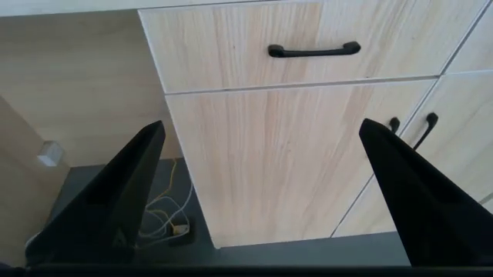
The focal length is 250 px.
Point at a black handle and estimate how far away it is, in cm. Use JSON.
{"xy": [315, 51], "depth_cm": 36.3}
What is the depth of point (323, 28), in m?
0.34
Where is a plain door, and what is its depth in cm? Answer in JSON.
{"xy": [278, 161], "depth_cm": 62.5}
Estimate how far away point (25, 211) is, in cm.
105.3
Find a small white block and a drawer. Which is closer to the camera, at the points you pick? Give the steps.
Small white block: at (50, 154), depth ≈ 118.3 cm
Drawer: at (230, 46), depth ≈ 33.9 cm
Depths: 33.9 < 118.3
Answer: drawer
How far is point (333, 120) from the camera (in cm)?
51.6
